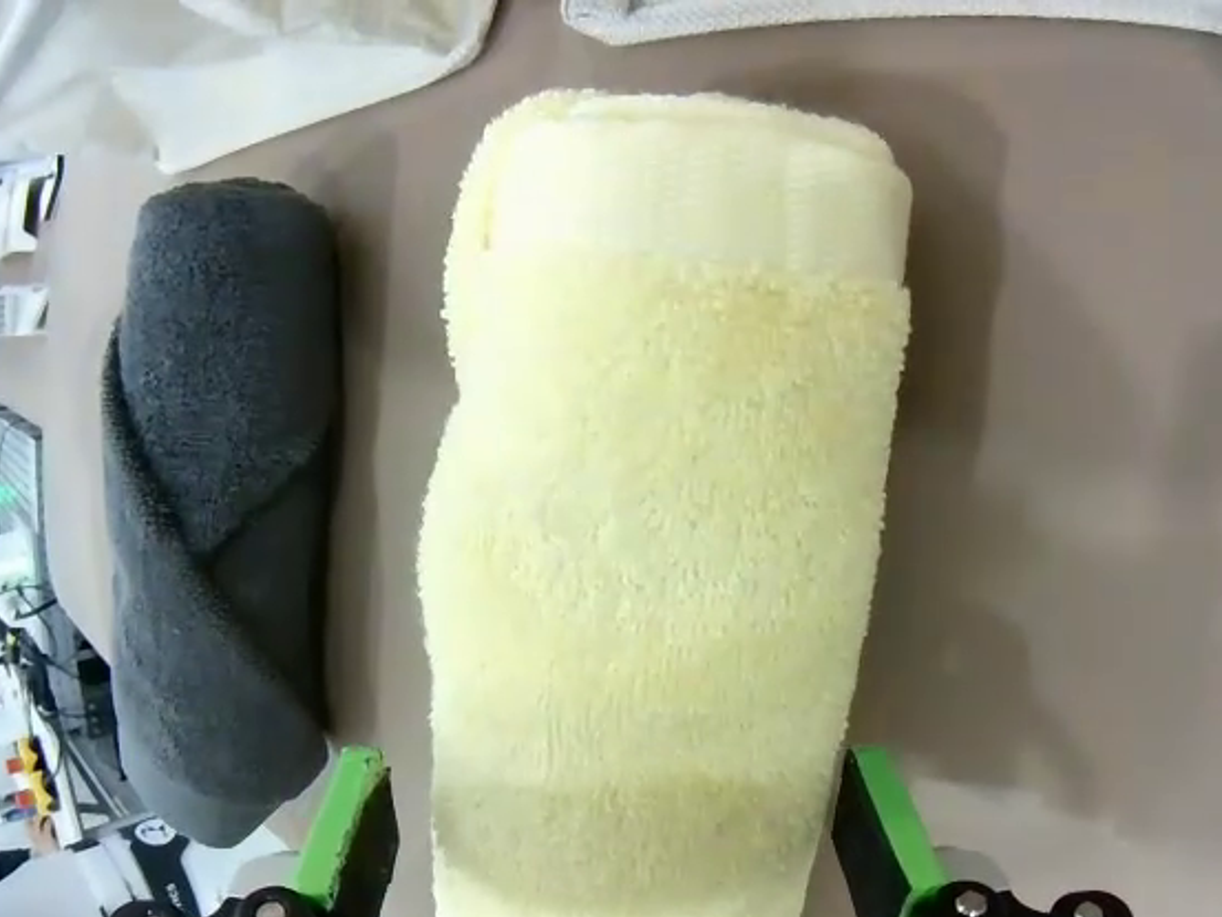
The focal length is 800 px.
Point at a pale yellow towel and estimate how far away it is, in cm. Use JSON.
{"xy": [661, 555], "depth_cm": 12.0}
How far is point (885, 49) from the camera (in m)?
0.140
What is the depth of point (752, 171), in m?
0.105
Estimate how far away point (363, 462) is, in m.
0.261
